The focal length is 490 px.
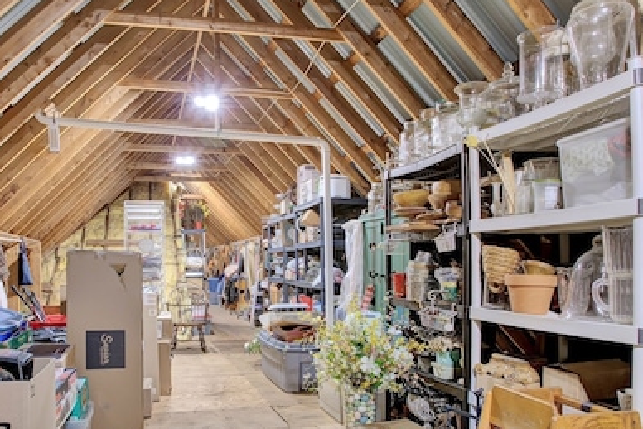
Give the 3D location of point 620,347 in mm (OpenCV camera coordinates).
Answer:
(1579, 730, 2825)

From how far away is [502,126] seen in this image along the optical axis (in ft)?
8.81

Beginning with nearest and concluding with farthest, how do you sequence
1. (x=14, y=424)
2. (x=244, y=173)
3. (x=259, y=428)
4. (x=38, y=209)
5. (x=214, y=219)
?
(x=14, y=424)
(x=259, y=428)
(x=38, y=209)
(x=244, y=173)
(x=214, y=219)

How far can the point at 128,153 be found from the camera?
915cm

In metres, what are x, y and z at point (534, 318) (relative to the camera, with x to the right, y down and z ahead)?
(0.98, 0.50, 2.42)

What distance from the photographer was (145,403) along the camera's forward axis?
364cm

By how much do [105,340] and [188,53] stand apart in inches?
195

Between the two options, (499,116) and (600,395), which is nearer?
(600,395)

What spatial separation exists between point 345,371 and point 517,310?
1074 mm

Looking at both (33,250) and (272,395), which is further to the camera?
(33,250)

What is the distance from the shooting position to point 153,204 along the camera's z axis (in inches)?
306

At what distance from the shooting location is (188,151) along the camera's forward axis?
847 centimetres

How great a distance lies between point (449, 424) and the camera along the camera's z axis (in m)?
3.10

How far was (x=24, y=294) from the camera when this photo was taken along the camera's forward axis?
19.8ft

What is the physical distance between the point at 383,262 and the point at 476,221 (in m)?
2.02

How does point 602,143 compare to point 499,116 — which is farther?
point 499,116

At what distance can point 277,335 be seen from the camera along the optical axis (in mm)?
4971

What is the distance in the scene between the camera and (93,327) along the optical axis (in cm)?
307

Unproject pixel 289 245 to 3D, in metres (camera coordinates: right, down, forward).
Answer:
(-0.51, 0.48, 7.11)

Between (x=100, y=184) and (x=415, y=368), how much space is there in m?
7.62

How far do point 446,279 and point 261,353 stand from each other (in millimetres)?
3386

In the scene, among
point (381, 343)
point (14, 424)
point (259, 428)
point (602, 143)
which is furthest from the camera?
point (259, 428)

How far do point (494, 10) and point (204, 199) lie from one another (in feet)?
32.8
